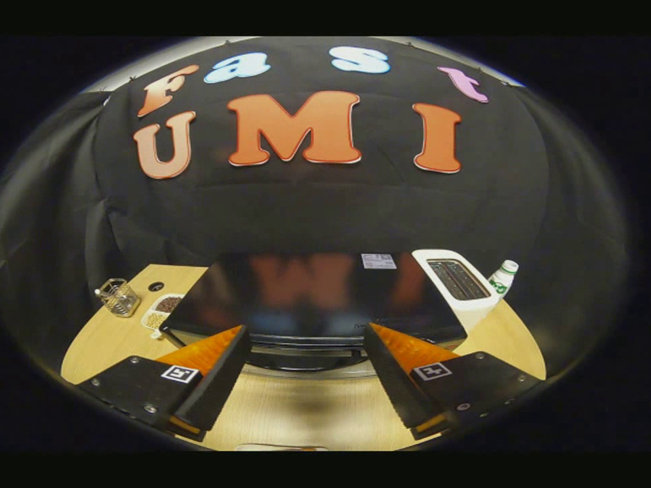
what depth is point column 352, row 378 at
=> Maybe 0.306m.
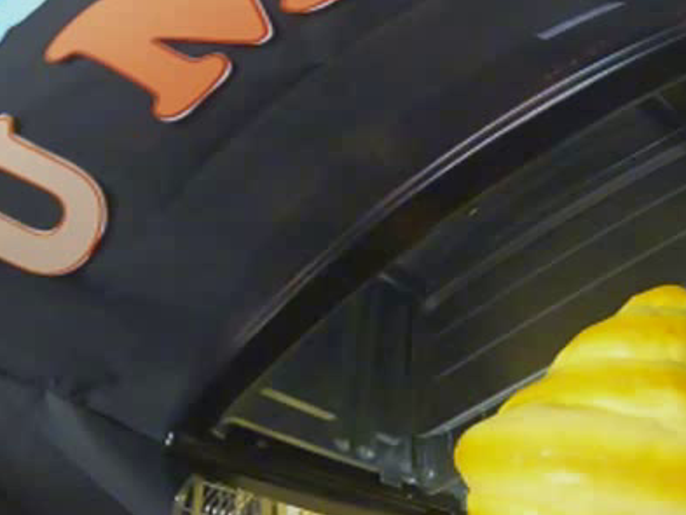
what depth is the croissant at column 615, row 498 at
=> Maybe 0.085m.
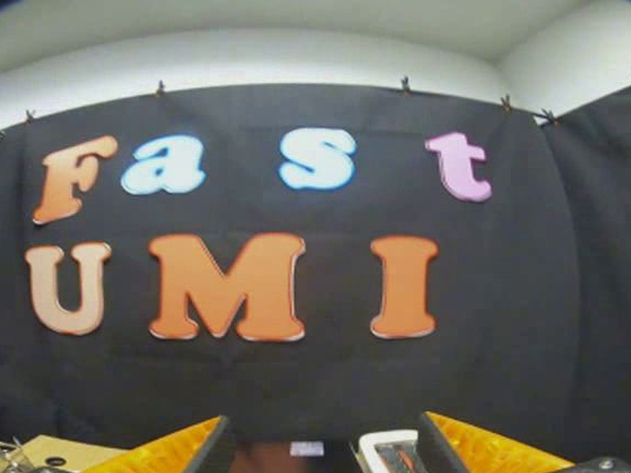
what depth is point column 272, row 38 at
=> Maybe 1.531m.
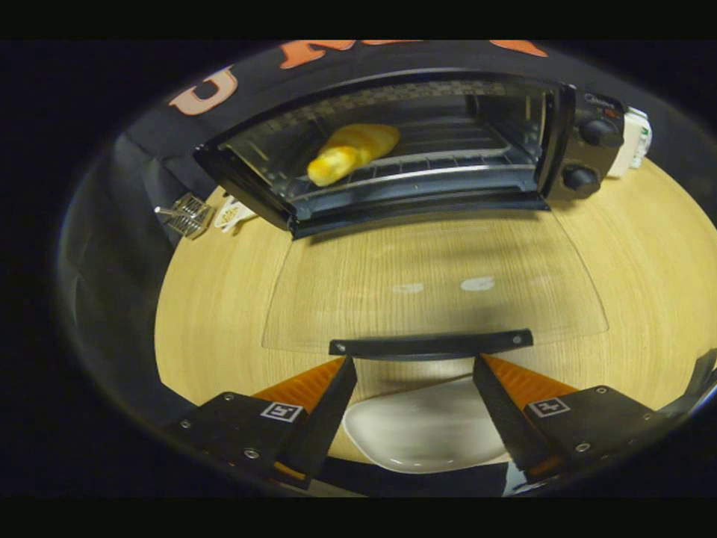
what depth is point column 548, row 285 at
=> Maybe 0.175m.
